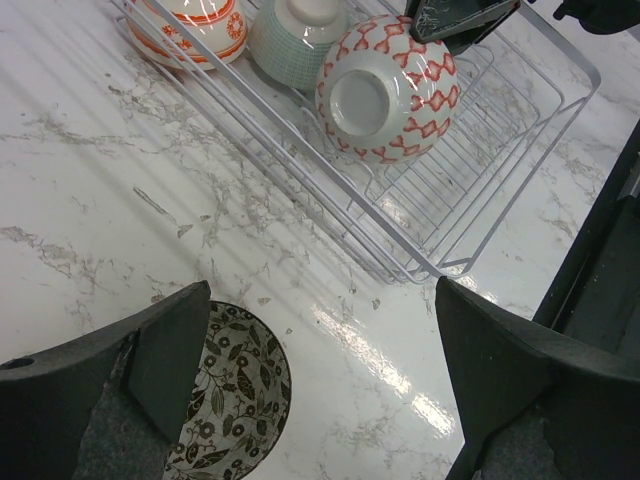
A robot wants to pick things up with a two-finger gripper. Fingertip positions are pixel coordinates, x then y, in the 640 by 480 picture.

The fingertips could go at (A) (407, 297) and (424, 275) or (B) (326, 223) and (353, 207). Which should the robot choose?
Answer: B

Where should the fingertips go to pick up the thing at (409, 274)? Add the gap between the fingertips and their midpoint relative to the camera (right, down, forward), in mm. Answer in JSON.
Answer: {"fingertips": [[305, 197], [325, 179]], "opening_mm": 29, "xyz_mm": [-10, -51, 379]}

